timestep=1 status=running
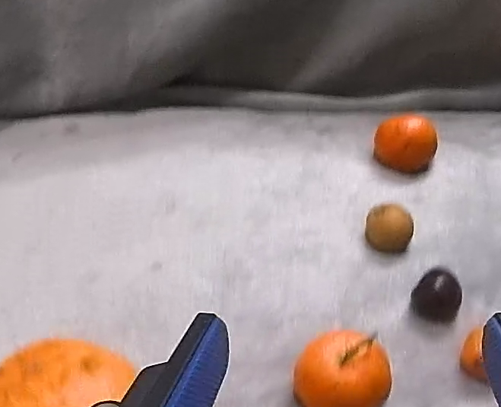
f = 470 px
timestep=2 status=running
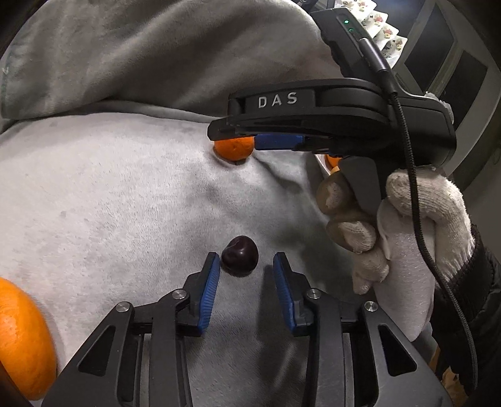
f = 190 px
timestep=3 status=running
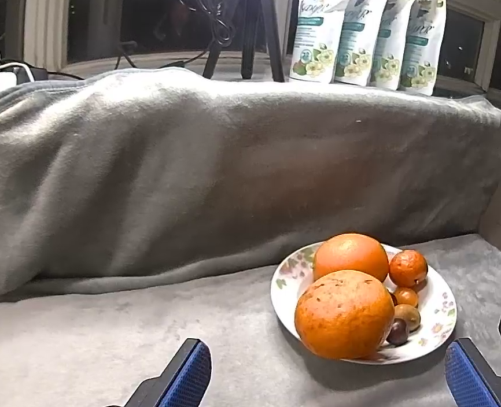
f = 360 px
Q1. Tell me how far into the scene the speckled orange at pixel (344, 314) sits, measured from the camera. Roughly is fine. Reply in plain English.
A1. It's about 21 centimeters away.

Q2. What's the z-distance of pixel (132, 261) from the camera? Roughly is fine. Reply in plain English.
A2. Estimated at 37 centimeters.

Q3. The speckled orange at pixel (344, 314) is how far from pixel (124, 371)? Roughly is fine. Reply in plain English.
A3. approx 19 centimeters

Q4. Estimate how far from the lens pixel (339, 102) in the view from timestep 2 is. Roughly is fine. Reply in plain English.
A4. It's about 6 centimeters away.

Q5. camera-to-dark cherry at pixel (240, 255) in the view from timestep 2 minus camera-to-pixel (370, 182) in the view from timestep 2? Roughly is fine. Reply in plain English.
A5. Around 2 centimeters deeper.

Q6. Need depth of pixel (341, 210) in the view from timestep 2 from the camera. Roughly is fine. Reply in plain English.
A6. Close to 11 centimeters.

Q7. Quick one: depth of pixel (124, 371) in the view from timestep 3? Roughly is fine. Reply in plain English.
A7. The depth is 26 centimeters.

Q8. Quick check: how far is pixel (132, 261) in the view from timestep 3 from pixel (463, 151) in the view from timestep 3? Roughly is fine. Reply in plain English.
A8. Around 43 centimeters.

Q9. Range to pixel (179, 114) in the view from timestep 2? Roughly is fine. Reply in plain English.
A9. Its depth is about 21 centimeters.

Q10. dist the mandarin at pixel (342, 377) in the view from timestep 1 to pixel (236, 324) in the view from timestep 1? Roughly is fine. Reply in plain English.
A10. approx 6 centimeters

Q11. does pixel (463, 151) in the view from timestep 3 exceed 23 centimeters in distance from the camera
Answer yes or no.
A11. Yes.

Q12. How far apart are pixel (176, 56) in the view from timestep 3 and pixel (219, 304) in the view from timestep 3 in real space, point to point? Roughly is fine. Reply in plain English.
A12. My estimate is 90 centimeters.

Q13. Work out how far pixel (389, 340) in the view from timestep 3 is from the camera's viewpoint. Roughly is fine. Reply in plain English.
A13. Roughly 27 centimeters from the viewpoint.

